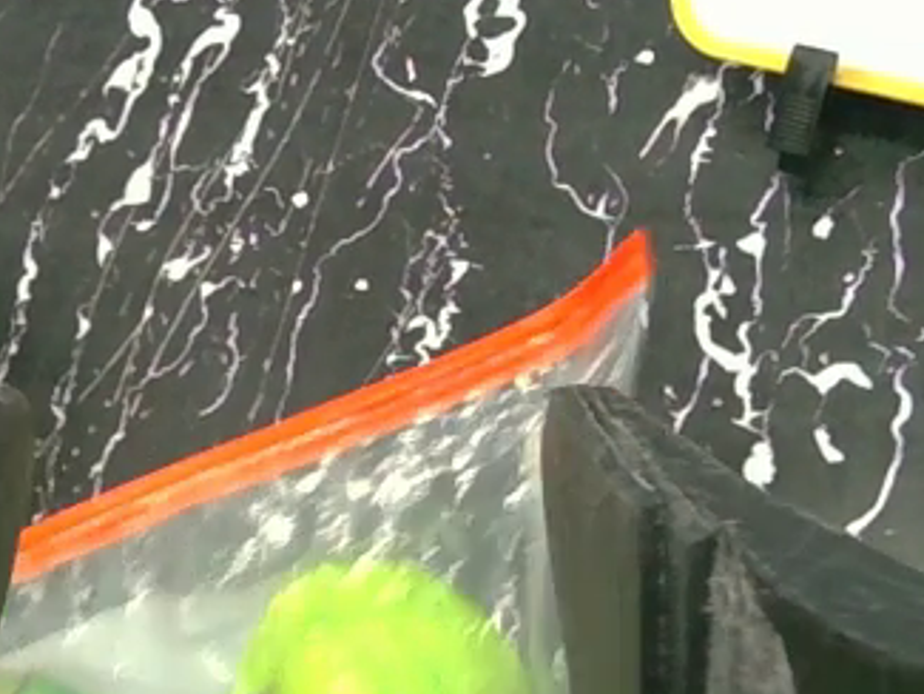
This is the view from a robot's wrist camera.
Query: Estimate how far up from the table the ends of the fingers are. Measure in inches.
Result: The tips are 9.1 inches up.
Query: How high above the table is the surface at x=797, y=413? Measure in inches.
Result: It's 0.0 inches up.
